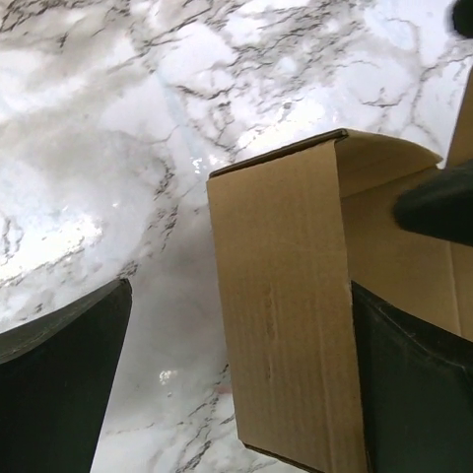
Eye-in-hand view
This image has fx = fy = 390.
**Which side would I find the box at (304, 226) on relative to my fingers, left or right?**
right

**Depth estimate for the box at (304, 226), please. (Unit: cm) Leave out the unit.**
12.3

